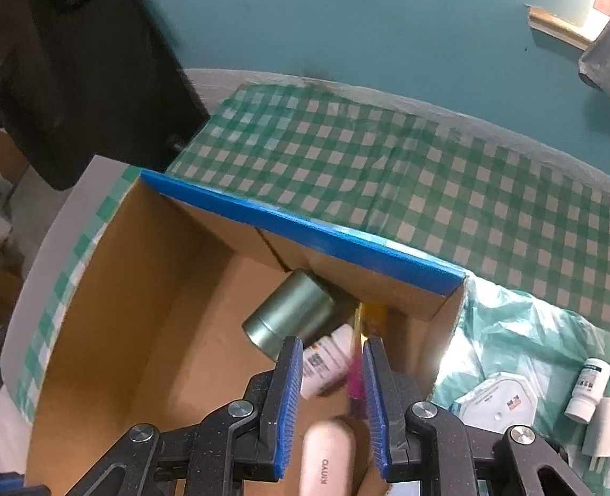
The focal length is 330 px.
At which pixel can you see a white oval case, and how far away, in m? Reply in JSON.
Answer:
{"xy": [326, 463], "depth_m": 0.186}

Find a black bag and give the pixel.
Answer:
(63,54)

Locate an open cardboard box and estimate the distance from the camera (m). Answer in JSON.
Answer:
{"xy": [132, 305], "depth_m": 0.240}

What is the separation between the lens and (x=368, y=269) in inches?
6.84

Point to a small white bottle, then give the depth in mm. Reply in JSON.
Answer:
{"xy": [587, 390], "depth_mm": 160}

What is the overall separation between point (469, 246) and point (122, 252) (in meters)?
0.59

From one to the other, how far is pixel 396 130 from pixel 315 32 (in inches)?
12.18

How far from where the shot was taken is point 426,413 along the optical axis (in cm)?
7.0

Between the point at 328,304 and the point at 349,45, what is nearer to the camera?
the point at 328,304

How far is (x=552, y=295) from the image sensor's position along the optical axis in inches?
20.07

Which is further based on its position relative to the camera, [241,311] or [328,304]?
[241,311]

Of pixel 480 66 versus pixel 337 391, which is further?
pixel 480 66

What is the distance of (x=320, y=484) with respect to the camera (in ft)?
0.59

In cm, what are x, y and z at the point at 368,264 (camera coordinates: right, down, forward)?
(3.3, 0.9, 16.9)

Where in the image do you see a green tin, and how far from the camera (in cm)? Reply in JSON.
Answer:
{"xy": [287, 318], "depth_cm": 22.0}

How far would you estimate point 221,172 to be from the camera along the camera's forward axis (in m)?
0.81

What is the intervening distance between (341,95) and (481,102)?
36.3 centimetres

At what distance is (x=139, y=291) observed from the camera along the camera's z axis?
0.805 feet

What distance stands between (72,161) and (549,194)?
1344 mm

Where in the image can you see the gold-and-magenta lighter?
(360, 347)

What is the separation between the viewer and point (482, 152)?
64.7cm

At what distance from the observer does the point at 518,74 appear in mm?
476

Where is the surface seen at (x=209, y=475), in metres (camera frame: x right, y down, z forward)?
(-0.021, 0.047, 0.054)
